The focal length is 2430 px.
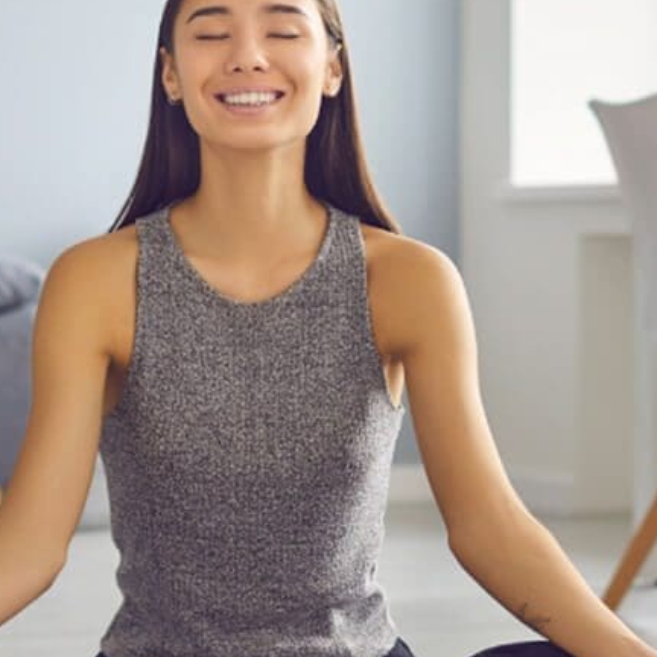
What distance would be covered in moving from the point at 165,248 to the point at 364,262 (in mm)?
165

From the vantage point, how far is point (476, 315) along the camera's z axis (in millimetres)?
5786

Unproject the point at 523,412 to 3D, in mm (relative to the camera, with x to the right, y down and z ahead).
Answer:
(449, 194, 5601)

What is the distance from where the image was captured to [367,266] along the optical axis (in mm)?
2008

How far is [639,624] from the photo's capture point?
362cm

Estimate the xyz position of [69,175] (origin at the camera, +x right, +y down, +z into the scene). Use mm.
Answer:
(-583, -344, 5458)

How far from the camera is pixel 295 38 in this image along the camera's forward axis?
1.97 m

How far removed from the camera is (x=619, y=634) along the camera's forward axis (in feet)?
5.81

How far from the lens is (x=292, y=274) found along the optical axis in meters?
2.00

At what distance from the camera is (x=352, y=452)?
1.96 meters

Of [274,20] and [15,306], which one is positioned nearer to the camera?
[274,20]

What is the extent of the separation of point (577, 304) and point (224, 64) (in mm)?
3517

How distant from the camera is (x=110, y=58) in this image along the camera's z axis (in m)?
5.48

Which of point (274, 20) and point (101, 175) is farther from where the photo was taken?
point (101, 175)

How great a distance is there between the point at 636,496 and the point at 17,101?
1.88m

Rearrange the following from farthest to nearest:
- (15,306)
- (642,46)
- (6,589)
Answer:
(642,46)
(15,306)
(6,589)

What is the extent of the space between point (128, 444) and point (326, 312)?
194 millimetres

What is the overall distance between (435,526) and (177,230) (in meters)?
3.18

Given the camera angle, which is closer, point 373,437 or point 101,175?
point 373,437

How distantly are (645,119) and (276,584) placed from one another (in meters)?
1.87

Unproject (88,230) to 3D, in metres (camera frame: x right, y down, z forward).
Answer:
(-0.54, -0.22, 5.48)

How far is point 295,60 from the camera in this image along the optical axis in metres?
1.96

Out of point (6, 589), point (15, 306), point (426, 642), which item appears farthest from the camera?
point (15, 306)
